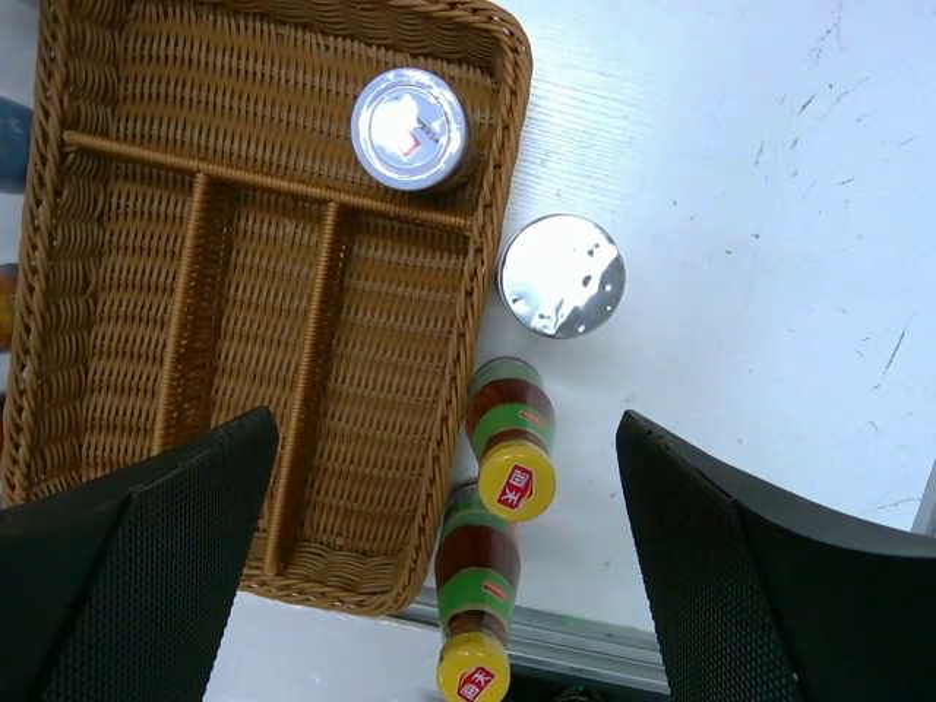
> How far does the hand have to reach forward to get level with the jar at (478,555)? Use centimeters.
Roughly 3.7 centimeters.
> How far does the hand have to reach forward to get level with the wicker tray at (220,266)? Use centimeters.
Roughly 22.0 centimeters.
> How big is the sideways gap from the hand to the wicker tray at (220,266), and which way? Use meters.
Roughly 0.169 meters left for the wicker tray at (220,266).
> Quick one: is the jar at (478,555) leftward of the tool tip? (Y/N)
N
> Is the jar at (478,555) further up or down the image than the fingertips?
The jar at (478,555) is further down in the image.
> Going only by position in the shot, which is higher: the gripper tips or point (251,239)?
Point (251,239) is higher in the shot.
